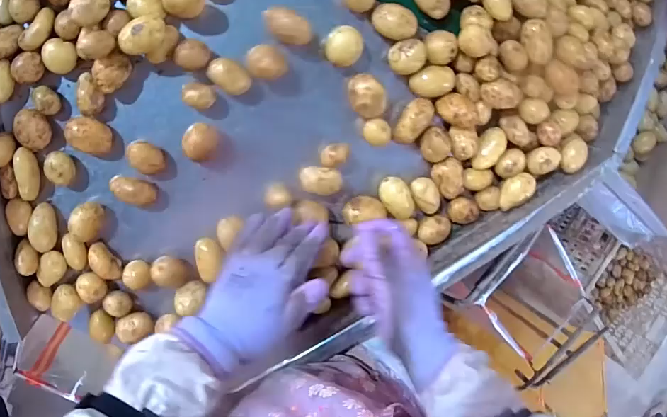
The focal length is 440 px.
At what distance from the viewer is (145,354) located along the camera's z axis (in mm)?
320

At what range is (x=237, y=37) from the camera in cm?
46.1

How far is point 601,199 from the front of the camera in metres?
0.68

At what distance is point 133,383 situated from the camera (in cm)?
30.2

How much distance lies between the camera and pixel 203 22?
44.7 centimetres

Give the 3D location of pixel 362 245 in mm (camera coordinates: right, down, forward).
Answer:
(28, 36, 418)

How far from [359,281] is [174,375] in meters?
0.20

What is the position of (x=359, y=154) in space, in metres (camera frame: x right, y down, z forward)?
(0.033, -0.068, 0.541)

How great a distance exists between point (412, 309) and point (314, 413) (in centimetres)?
13.0

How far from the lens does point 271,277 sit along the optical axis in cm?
41.4

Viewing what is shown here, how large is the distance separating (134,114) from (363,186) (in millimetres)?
293

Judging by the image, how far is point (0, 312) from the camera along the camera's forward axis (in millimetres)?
394

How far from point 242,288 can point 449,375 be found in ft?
0.69

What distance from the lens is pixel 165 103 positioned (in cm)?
46.4

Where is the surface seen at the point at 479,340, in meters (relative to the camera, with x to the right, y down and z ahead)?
(0.477, 0.408, 1.297)

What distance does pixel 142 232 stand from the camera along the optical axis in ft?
1.64
